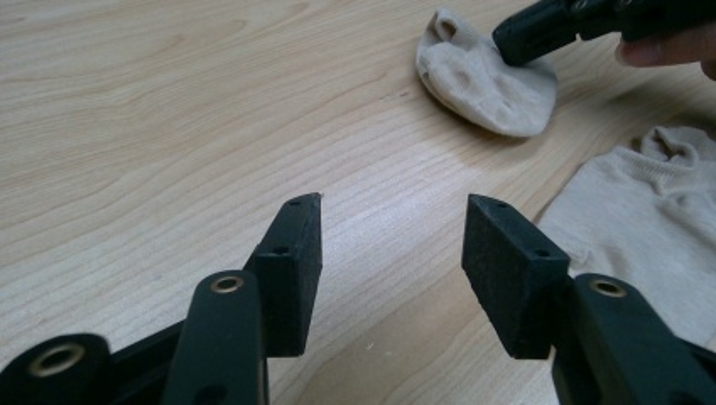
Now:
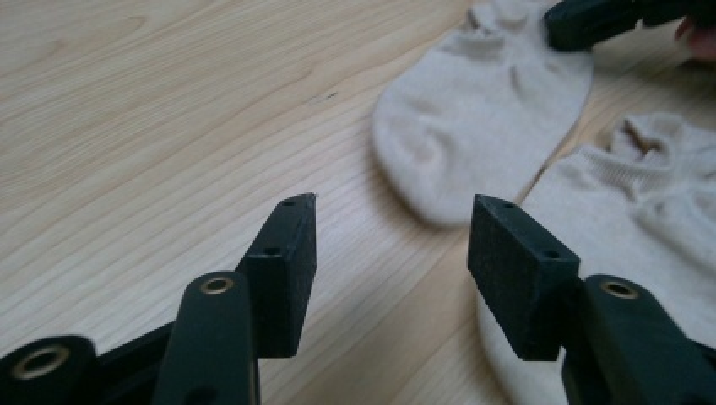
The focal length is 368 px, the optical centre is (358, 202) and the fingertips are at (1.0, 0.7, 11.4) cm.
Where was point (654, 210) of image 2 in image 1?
[676, 201]
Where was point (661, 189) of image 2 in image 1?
[683, 186]
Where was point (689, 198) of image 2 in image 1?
[708, 196]
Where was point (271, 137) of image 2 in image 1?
[355, 123]
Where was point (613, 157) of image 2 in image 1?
[644, 157]
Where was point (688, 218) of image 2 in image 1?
[706, 208]
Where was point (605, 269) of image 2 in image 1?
[632, 245]
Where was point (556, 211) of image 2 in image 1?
[591, 197]
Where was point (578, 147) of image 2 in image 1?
[612, 148]
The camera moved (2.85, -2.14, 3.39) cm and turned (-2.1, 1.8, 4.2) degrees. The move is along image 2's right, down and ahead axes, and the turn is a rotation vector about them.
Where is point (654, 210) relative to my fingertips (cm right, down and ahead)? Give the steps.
In image 1: (676, 201)
Lens distortion: small
Corrected for the turn = (676, 201) rotated by (2.1, -1.8, -4.2) degrees = (656, 165)
Disparity in y = 165 - 210 = -45 px
Pixels from centre = 165 - 202 = -37 px
Depth = (focal length × move down - pixels from centre × move ahead) / disparity = (368 × (-2.14) - (-37) × 3.39) / (-45) = (-787.52 - (-125.43)) / (-45) = -662.09 / (-45) = 14.7 cm
Right of the camera ≈ 12.0 cm
Down from the camera ≈ 0.3 cm
Offset = (right, down, depth) - fingertips = (12.0, 0.3, 14.7) - (1.0, 0.7, 11.4) = (11.0, -0.4, 3.3) cm
Is that point where the fingertips would close? no
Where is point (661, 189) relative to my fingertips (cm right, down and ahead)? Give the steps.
In image 1: (683, 186)
Lens distortion: small
Corrected for the turn = (683, 186) rotated by (2.1, -1.8, -4.2) degrees = (662, 150)
Disparity in y = 150 - 189 = -39 px
Pixels from centre = 150 - 202 = -52 px
Depth = (focal length × move down - pixels from centre × move ahead) / disparity = (368 × (-2.14) - (-52) × 3.39) / (-39) = (-787.52 - (-176.28)) / (-39) = -611.24 / (-39) = 15.7 cm
Right of the camera ≈ 13.1 cm
Down from the camera ≈ -0.6 cm
Offset = (right, down, depth) - fingertips = (13.1, -0.6, 15.7) - (1.0, 0.7, 11.4) = (12.1, -1.3, 4.3) cm
Is that point where the fingertips would close? no
